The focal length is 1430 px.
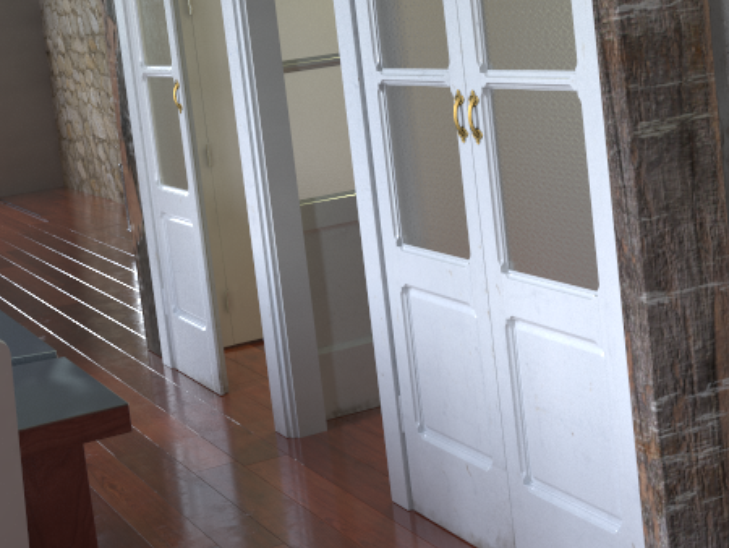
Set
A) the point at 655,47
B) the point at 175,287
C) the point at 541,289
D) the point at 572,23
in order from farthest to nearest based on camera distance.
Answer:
the point at 175,287 > the point at 541,289 > the point at 572,23 > the point at 655,47

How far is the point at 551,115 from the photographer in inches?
116

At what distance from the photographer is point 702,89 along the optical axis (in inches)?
90.5

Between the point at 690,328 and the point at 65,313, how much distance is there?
491 cm

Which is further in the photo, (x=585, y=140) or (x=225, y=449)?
(x=225, y=449)

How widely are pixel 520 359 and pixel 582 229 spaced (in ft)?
1.42

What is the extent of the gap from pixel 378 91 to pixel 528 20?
2.37ft

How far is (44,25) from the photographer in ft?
37.4

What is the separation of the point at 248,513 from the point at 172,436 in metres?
0.82

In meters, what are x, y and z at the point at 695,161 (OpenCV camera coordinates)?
(0.53, -0.18, 2.31)

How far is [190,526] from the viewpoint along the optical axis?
397 centimetres

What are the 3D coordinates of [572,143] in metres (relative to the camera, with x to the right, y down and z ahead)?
(0.42, -0.26, 2.90)

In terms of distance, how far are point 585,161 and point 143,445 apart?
7.60ft

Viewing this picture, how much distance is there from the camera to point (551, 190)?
3.01 m

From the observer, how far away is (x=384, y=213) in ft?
12.1

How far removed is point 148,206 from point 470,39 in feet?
8.55

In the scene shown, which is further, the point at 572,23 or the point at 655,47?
the point at 572,23

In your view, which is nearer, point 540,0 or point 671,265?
point 671,265

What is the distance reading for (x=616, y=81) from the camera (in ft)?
7.37

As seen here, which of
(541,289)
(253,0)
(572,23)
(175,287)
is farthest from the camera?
(175,287)

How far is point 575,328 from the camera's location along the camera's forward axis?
9.86 ft

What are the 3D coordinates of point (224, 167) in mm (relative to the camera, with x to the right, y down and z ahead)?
(-560, -424, 5703)

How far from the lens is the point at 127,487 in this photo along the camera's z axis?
14.2 ft
